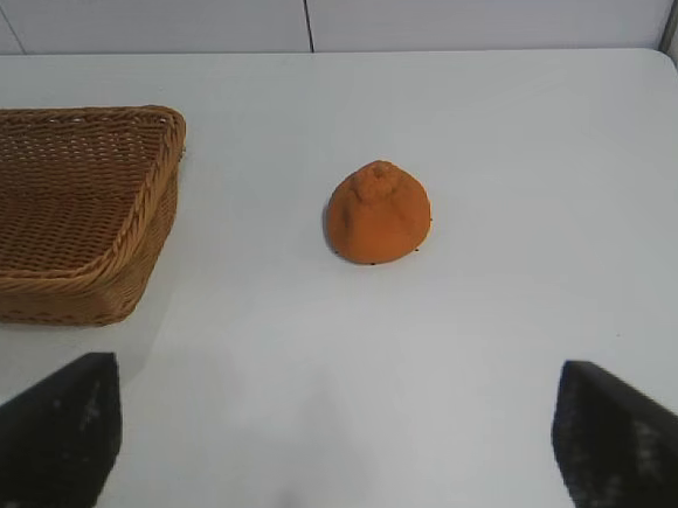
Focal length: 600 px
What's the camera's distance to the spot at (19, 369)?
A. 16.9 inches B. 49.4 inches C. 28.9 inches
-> A.
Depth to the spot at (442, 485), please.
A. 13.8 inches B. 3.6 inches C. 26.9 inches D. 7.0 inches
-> A.
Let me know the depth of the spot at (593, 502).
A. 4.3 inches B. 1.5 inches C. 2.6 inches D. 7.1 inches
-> A.
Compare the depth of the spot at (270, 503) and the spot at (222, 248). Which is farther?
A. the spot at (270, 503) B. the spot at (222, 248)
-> B.
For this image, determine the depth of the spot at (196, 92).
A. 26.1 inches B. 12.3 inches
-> A.
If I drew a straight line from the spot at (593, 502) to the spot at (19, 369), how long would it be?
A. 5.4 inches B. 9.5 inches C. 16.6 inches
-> C.
